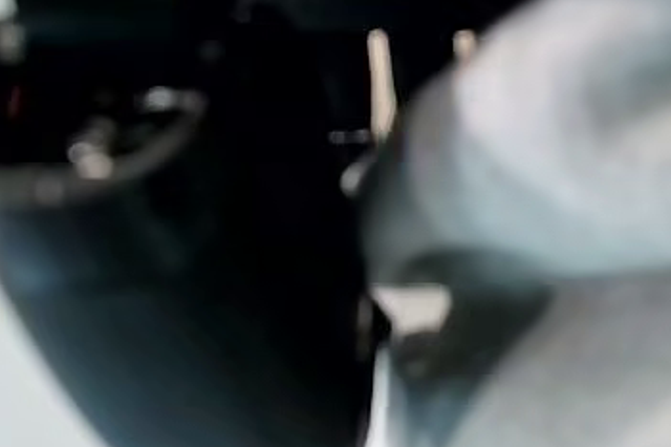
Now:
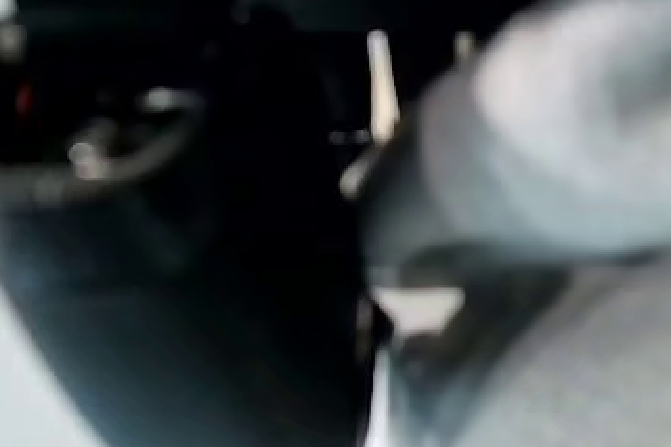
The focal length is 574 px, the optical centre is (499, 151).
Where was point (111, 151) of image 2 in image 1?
on the gripper
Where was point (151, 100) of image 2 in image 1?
on the gripper
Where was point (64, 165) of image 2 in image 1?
on the gripper
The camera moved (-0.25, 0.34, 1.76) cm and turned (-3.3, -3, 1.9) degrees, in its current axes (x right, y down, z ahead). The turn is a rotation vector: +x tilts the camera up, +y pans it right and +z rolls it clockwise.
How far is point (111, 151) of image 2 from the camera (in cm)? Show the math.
Match in image 1: it moves with the camera, so can't triangulate
Depth by eye ~ 6.8 cm
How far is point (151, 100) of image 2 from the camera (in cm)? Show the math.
Match in image 1: it moves with the camera, so can't triangulate
Depth by eye ~ 7.0 cm
